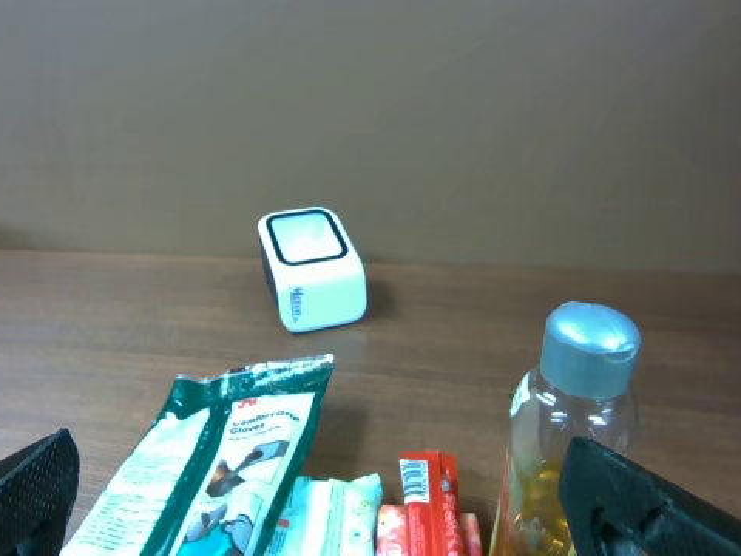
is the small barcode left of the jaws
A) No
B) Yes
A
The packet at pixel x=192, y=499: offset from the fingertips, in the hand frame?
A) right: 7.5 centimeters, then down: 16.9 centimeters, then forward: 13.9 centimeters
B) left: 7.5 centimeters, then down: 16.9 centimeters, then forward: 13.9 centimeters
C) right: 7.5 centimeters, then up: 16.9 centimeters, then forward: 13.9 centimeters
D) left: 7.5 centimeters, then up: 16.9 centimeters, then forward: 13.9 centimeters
B
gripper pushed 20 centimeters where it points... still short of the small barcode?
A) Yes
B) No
B
